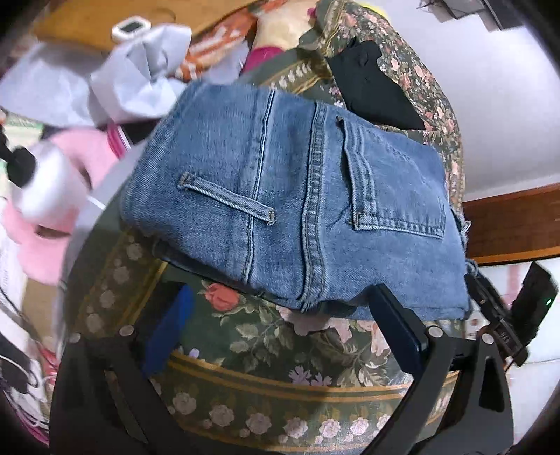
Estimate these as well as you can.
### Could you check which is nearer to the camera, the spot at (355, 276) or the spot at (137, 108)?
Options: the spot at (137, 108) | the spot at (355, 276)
the spot at (355, 276)

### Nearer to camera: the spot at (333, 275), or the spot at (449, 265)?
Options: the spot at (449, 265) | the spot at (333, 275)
the spot at (333, 275)

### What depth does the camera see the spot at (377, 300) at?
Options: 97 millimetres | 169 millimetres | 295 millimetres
97 millimetres

